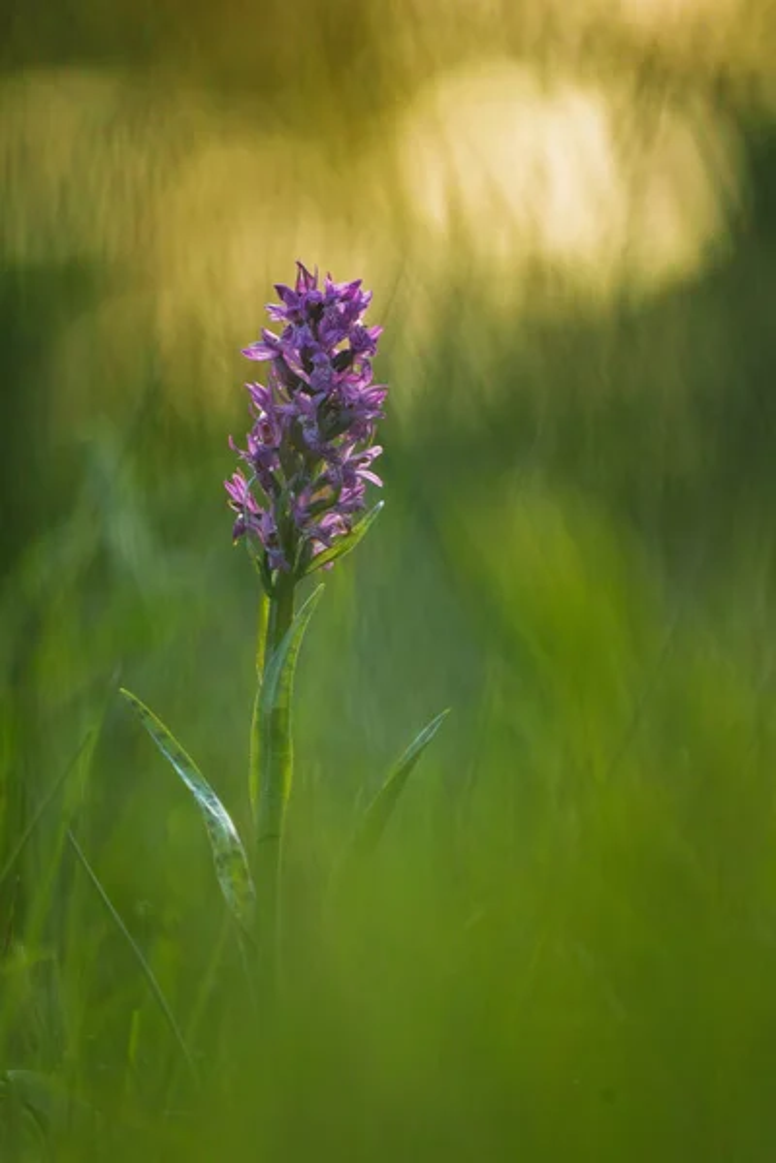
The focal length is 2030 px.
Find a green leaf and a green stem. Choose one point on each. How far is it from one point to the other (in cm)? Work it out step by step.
Green leaf: at (280, 722), depth ≈ 54.9 cm
Green stem: at (274, 793), depth ≈ 54.9 cm
Offset across the image ≈ 1.9 cm
Depth offset = 54.9 - 54.9 = 0.0 cm
Straight-line distance = √(offset across the image² + depth offset²) = √(1.9² + 0.0²) = 1.9 cm
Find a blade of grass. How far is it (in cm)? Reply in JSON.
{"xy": [136, 954], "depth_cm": 47.7}
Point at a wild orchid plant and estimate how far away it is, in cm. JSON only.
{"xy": [286, 549], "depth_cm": 56.6}
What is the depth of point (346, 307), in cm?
58.0
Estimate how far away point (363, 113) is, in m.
0.72
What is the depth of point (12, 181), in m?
0.69
